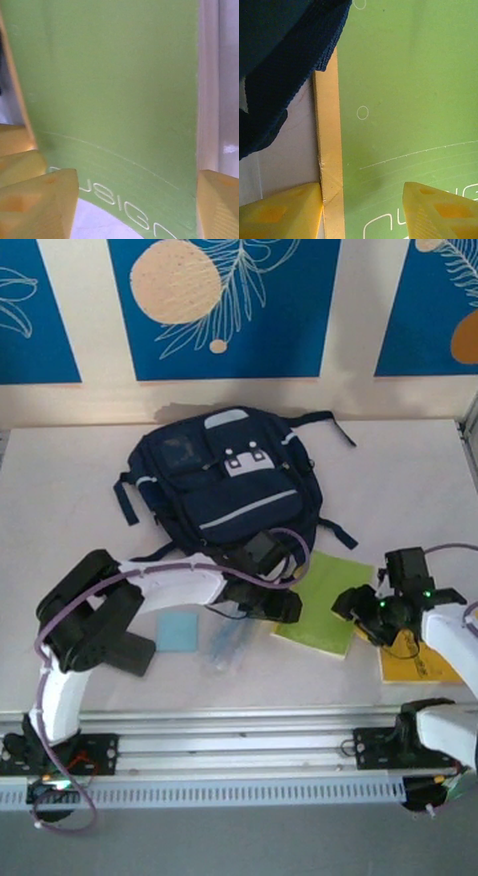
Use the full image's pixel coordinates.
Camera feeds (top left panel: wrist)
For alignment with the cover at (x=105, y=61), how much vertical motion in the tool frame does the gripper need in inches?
up 1.4 inches
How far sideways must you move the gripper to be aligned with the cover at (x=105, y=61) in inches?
left 0.6 inches
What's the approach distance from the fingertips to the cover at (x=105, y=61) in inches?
1.7 inches
